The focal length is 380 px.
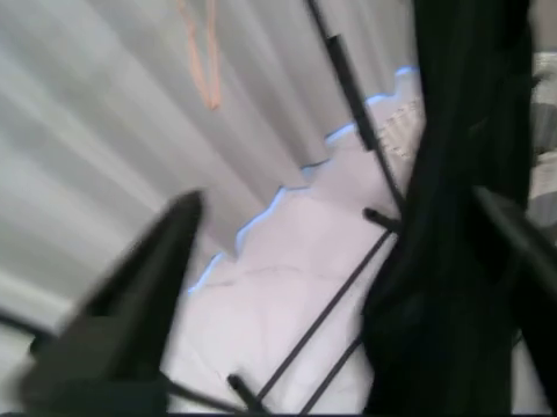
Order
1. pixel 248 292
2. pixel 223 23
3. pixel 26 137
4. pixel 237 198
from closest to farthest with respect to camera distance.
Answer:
pixel 26 137
pixel 223 23
pixel 248 292
pixel 237 198

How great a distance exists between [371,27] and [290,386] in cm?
141.4

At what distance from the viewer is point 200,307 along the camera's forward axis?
1.446 meters

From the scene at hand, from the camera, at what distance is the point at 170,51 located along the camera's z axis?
118.1cm

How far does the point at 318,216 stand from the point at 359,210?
16.1 centimetres

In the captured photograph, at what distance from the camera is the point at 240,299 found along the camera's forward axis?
4.543 feet

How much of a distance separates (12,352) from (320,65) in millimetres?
1463

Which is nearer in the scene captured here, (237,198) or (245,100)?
(245,100)

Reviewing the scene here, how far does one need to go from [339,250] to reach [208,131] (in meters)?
0.630

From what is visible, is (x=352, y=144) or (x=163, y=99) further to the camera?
(x=352, y=144)

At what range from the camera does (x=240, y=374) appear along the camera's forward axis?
47.68 inches

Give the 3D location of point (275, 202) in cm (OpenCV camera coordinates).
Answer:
(-1.0, -2.5, 159.9)

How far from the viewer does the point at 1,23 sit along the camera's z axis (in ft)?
3.024

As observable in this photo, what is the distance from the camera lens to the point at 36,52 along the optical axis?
98.5 cm

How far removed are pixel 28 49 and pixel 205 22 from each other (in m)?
0.479

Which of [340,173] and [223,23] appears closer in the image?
[223,23]

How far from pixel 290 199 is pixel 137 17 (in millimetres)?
823

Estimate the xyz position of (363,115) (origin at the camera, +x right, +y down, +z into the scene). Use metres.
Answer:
(0.191, -0.208, 0.838)

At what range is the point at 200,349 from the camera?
52.62 inches

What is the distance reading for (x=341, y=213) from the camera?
141.0cm

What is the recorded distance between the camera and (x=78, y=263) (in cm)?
126.4

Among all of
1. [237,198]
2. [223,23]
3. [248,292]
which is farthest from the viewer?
[237,198]

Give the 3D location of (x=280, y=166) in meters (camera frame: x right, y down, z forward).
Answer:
(0.010, -0.173, 1.573)
